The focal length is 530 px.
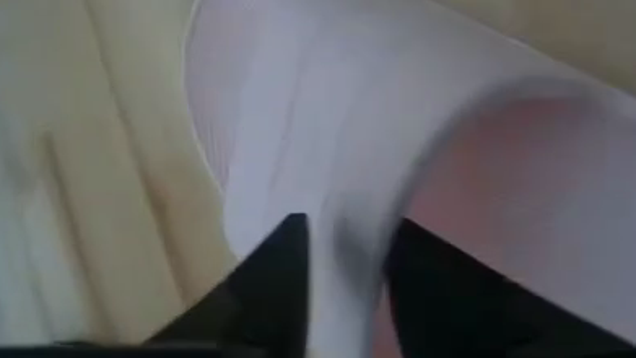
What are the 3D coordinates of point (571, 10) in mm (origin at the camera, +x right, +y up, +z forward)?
(68, 45, 141)

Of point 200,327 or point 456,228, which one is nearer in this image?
point 200,327

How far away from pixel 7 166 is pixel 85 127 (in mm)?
101

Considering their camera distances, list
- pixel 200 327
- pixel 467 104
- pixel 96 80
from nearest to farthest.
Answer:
pixel 200 327 < pixel 467 104 < pixel 96 80

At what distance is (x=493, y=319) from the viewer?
65mm

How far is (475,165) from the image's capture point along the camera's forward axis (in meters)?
0.139

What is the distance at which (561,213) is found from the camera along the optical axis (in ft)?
0.445

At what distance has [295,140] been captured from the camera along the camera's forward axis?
0.396 ft

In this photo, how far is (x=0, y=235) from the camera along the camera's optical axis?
35.7cm

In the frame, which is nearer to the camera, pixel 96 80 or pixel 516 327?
pixel 516 327

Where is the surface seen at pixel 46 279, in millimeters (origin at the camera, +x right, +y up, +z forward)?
(-170, -62, 325)

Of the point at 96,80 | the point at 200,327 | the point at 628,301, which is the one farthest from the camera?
the point at 96,80

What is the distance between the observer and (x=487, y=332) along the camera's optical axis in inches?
2.49

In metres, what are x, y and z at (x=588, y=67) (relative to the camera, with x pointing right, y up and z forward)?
(0.071, 0.030, 0.140)

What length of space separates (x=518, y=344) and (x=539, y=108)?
0.287 ft

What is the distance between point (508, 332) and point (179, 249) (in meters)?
0.203

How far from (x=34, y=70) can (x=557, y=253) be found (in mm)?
298

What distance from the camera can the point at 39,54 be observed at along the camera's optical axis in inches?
11.82

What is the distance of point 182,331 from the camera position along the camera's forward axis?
0.061 meters

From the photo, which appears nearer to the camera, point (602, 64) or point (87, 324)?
point (602, 64)

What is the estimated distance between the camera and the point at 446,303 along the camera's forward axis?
0.074 meters

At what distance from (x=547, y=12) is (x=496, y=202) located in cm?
5.5
